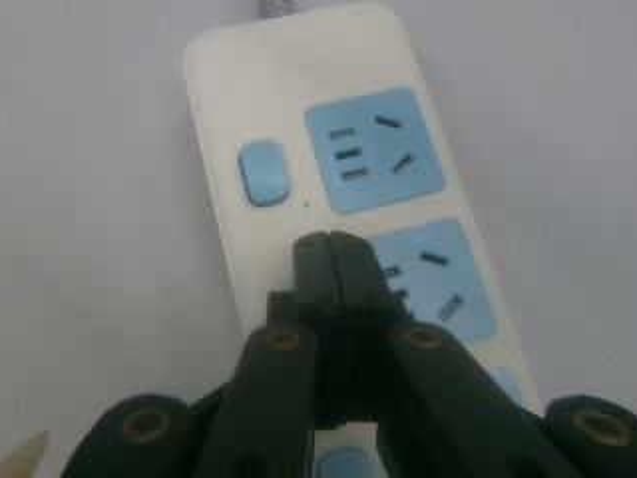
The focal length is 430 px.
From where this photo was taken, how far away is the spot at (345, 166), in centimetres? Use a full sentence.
In this image, the depth of the spot at (345, 166) is roughly 12.3 cm.

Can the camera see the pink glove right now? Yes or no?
No.

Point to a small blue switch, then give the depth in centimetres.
(261, 172), 11.9 cm

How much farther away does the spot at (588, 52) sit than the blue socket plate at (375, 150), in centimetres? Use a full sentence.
From the viewpoint, the spot at (588, 52) is farther than the blue socket plate at (375, 150) by approximately 5.2 cm.

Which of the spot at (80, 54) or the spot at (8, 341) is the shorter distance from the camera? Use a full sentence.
Between the spot at (8, 341) and the spot at (80, 54), the nearer to the camera turns out to be the spot at (8, 341).

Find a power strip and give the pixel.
(347, 188)

